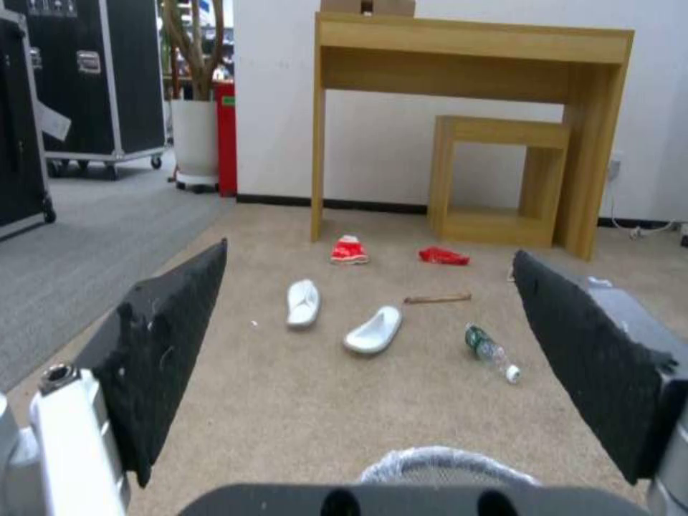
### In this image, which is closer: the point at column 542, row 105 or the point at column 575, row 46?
The point at column 575, row 46.

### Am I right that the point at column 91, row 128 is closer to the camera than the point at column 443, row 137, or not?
No.

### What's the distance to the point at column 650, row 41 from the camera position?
2.01 metres.

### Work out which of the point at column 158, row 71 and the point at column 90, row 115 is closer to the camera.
The point at column 90, row 115.

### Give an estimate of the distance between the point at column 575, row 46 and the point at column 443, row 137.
0.62 metres.

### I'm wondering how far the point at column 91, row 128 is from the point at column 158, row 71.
0.77 metres.

